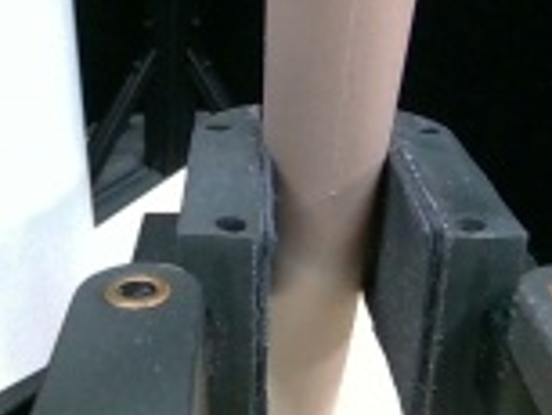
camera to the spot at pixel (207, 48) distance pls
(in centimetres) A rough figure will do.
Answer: About 160cm.
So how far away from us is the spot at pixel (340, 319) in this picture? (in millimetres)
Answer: About 112mm.
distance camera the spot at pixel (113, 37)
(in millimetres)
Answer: About 1604mm.
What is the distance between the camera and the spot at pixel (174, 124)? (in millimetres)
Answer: About 1635mm.
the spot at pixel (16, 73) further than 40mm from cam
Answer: Yes.
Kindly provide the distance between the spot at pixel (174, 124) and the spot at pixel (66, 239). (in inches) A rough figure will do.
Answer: About 61in.
